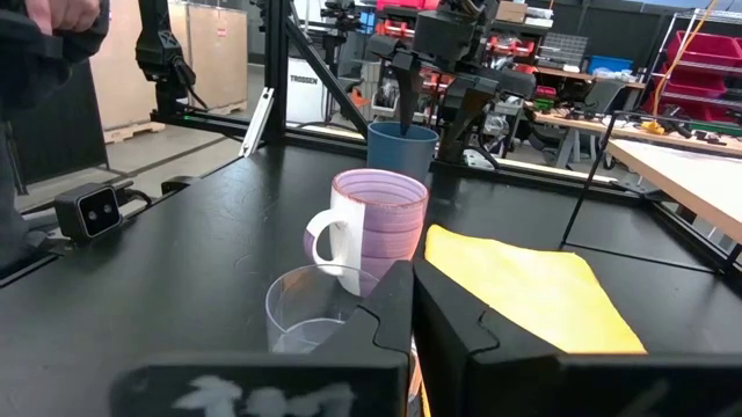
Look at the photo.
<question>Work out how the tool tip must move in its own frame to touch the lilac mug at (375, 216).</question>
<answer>left 0.009 meters, down 0.054 meters, forward 0.185 meters</answer>
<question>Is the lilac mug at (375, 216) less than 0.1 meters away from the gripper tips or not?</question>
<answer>nope</answer>
